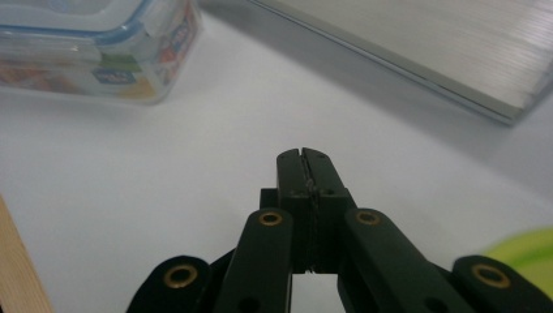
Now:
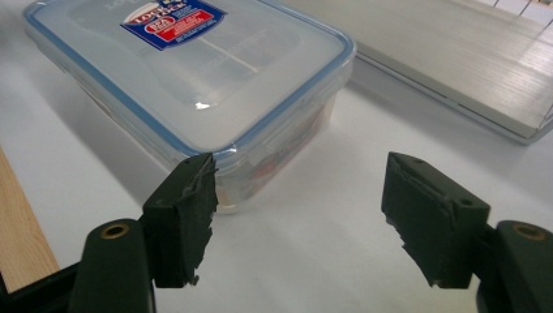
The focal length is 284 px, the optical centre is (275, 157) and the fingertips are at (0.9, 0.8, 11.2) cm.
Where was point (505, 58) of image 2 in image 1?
[490, 29]
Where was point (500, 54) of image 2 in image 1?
[485, 25]
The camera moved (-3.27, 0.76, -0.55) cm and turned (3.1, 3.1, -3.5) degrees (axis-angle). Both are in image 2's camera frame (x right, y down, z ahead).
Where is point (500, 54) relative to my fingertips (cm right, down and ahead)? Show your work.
Match in image 1: (485, 25)
Lens distortion: small
Corrected for the turn = (485, 25) rotated by (-3.1, -3.1, 3.5) degrees = (465, 59)
Shift in x = 465 - 500 = -35 px
Pixels from centre = 465 - 275 = 190 px
Depth = (focal length * move right - pixels from centre * move ahead) / shift = (284 * (-3.27) - 190 * (-0.55)) / (-35) = (-928.68 - (-104.5)) / (-35) = -824.18 / (-35) = 23.5 cm
Right of the camera ~ 18.8 cm
Down from the camera ~ -8.6 cm
From the fingertips = (right, down, depth) - fingertips = (18.8, -8.6, 23.5) - (0.9, 0.8, 11.2) = (17.9, -9.4, 12.3) cm
If I closed now, would that point be between the fingertips? no
